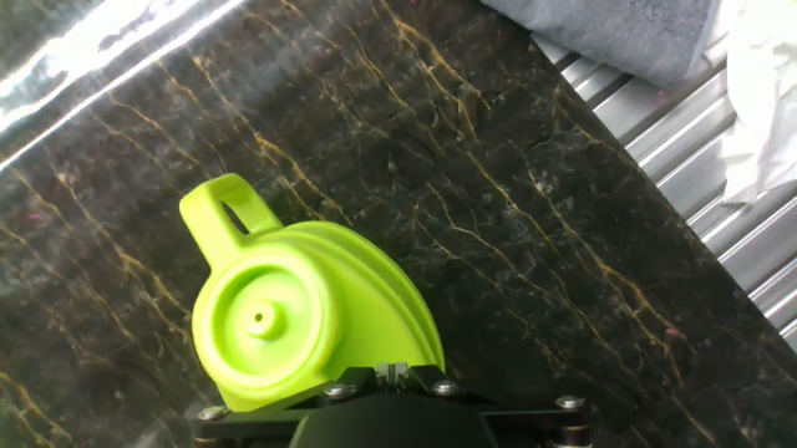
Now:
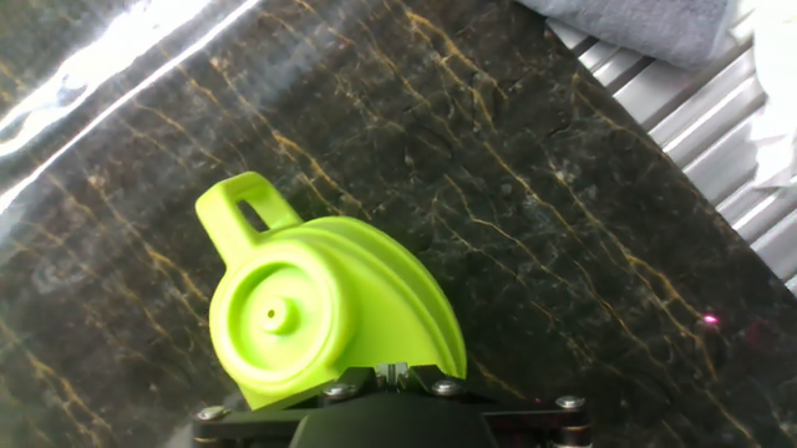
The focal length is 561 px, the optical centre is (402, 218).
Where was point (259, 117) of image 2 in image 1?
[241, 118]
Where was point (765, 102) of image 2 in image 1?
[735, 121]
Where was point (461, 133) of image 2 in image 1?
[444, 142]
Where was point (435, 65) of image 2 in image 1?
[421, 73]
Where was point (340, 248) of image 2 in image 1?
[328, 252]
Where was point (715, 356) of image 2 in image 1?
[682, 364]
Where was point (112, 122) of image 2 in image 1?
[86, 118]
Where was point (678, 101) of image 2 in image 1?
[653, 118]
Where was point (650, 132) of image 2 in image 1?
[626, 147]
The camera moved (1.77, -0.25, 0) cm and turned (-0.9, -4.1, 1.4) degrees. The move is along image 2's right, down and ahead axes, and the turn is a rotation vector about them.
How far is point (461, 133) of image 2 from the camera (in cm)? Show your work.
Same point in image 1: (444, 142)
Lens distortion: small
Without the rotation = (444, 142) rotated by (0.9, 4.1, -1.4) degrees = (483, 131)
Parallax in x = 483 - 461 = 22 px
Pixels from centre = 483 - 402 = 81 px
Depth = (focal length * move right - pixels from centre * move ahead) / parallax = (561 * 1.77 - 81 * 0) / 22 = (992.97 - 0) / 22 = 992.97 / 22 = 45.1 cm
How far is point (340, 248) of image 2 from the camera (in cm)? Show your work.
Same point in image 1: (328, 252)
Lens distortion: small
Without the rotation = (328, 252) rotated by (0.9, 4.1, -1.4) degrees = (369, 244)
Parallax in x = 369 - 340 = 29 px
Pixels from centre = 369 - 402 = -33 px
Depth = (focal length * move right - pixels from centre * move ahead) / parallax = (561 * 1.77 - (-33) * 0) / 29 = (992.97 - 0) / 29 = 992.97 / 29 = 34.2 cm
